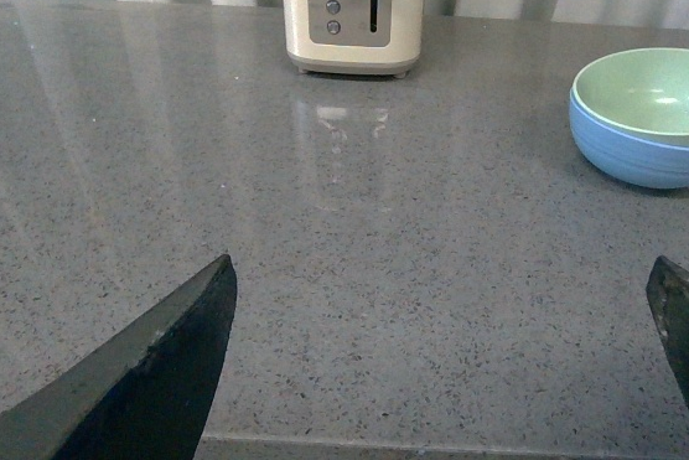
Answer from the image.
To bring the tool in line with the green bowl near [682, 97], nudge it right.
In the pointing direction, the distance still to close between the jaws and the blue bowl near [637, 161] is 22.8 centimetres.
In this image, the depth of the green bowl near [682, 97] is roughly 42.4 centimetres.
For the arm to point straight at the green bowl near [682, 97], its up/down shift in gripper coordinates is 8.8 centimetres down.
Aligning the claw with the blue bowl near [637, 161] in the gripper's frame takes 16.6 centimetres right and 10.0 centimetres down.
